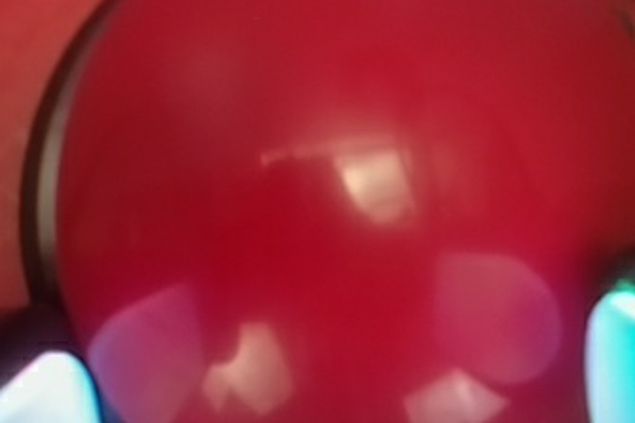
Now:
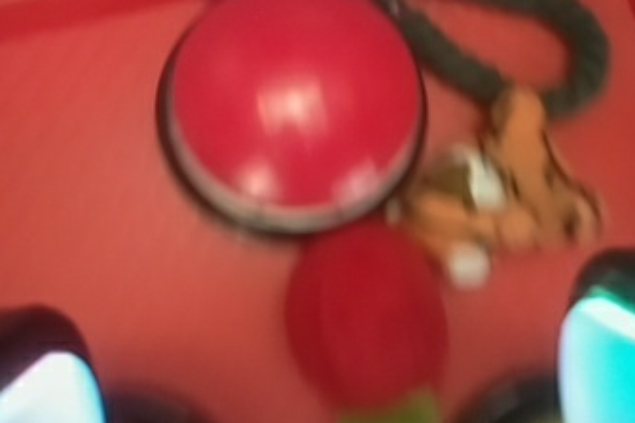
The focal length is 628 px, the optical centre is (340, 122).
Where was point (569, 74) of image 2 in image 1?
out of view
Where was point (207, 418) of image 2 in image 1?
out of view
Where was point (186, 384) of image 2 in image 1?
out of view
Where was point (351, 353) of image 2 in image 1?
out of view
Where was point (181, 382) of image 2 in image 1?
out of view
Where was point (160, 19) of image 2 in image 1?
out of view
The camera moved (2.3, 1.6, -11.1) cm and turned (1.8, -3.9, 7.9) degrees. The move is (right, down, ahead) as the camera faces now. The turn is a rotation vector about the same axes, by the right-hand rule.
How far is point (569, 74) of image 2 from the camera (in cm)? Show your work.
Match in image 1: out of view, so can't triangulate
Depth by eye: about 21.4 cm
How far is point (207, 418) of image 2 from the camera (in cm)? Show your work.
Match in image 1: out of view, so can't triangulate
Depth by eye: about 19.0 cm
